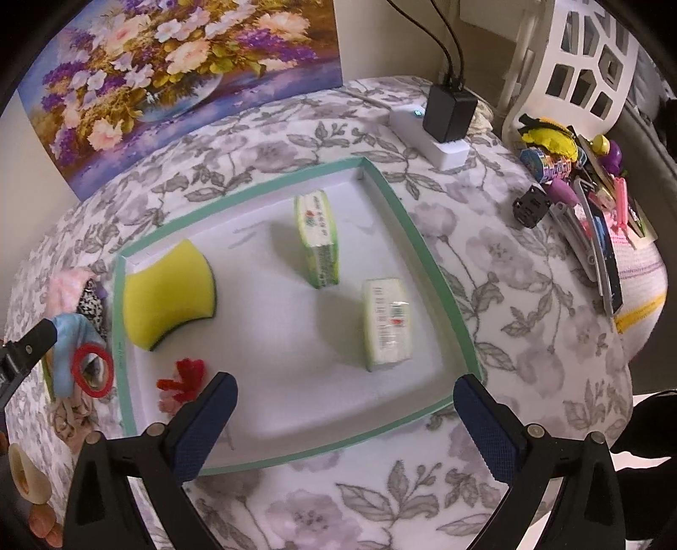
**Question:** Estimate the camera's range to the point at column 437, row 211. Give it in mm. Roughly is fine.
**Answer:** 242

**Question:** How far does the camera sit from the point at column 558, row 363? Give it in mm. Roughly is fine.
**Answer:** 180

**Question:** Range to the point at column 382, row 475? Give it in mm. Roughly is fine.
**Answer:** 161

**Question:** Find the depth of the point at column 490, row 215. Give it in mm. Roughly is fine.
**Answer:** 239

**Question:** distance from camera to the point at column 240, row 387? Give it in mm. Roughly is fine.
**Answer:** 186

**Question:** Is the point at column 229, row 132 nearer the camera than the point at column 312, row 449, or is it the reverse?
**Answer:** point at column 312, row 449

**Question:** In three-dimensional space, how far apart are the point at column 312, row 449 and the point at column 558, row 363? Give it in mm. Roughly is fine.
**Answer:** 233

